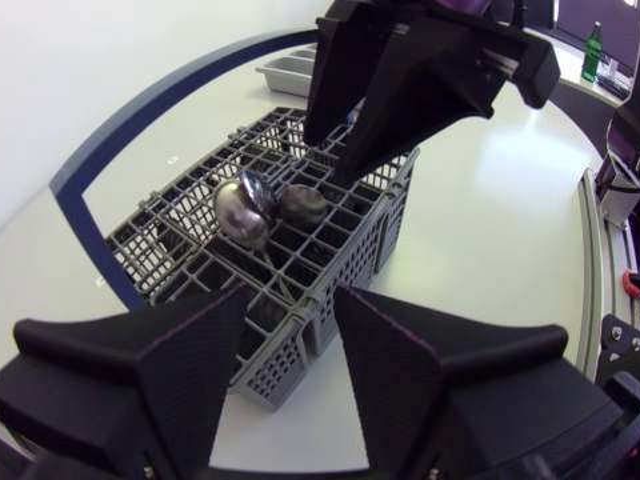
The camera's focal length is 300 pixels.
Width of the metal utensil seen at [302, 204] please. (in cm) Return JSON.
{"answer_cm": 2.9}
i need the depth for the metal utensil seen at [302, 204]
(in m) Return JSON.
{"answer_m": 0.173}
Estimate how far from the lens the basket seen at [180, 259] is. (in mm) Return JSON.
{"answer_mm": 167}
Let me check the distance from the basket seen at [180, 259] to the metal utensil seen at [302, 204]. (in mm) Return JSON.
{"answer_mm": 77}
